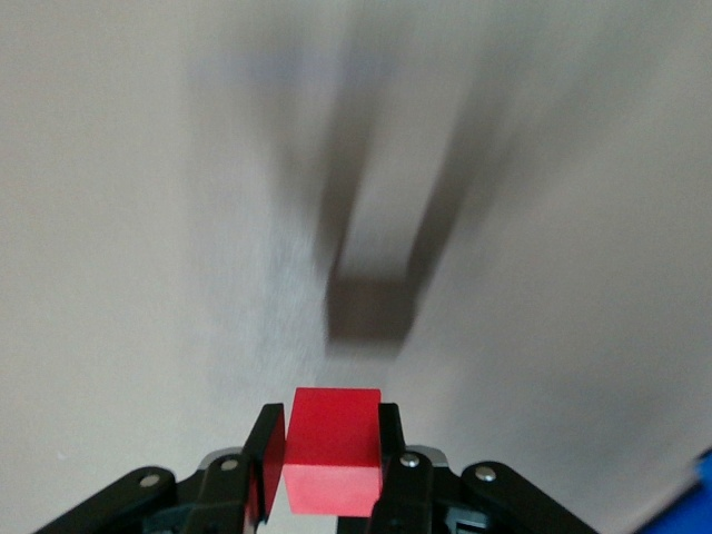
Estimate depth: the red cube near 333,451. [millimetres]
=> 154 mm.
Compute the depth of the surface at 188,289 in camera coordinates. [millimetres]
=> 199 mm.
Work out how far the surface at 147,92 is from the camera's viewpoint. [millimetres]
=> 154 mm.
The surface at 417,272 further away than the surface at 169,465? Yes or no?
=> No.
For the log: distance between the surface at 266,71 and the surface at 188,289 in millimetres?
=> 104 mm.
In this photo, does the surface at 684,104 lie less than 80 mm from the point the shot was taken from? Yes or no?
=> No.
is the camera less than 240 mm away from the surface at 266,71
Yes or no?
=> Yes.
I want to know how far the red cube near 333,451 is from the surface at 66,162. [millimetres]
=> 152 mm.
